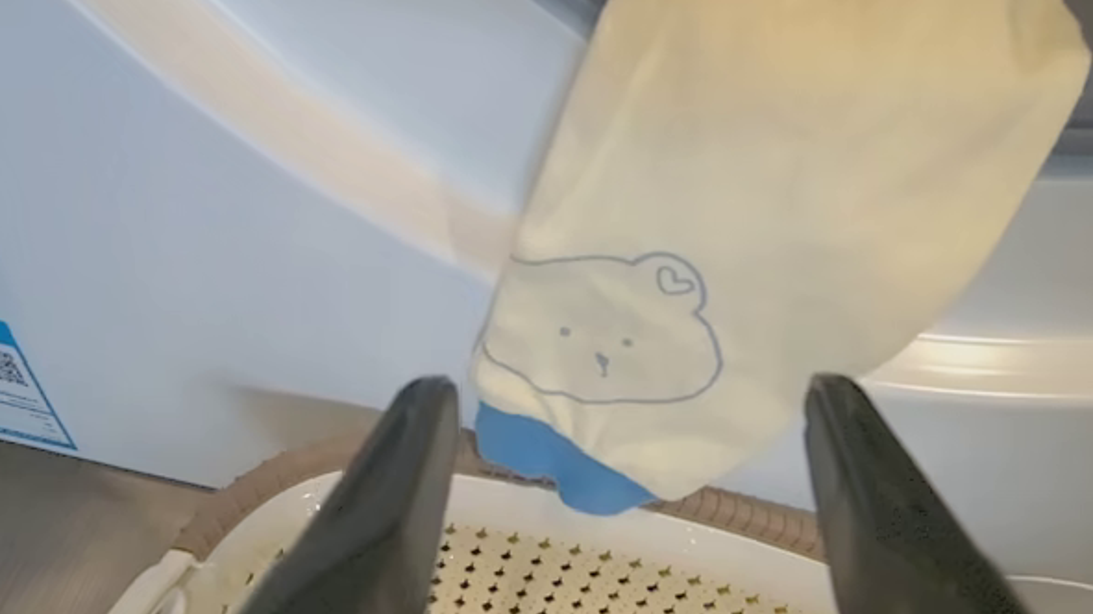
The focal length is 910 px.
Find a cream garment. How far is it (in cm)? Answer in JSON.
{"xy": [838, 60], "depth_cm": 18.9}
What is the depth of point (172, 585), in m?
0.279
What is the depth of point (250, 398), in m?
0.325
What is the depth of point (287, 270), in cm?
25.9
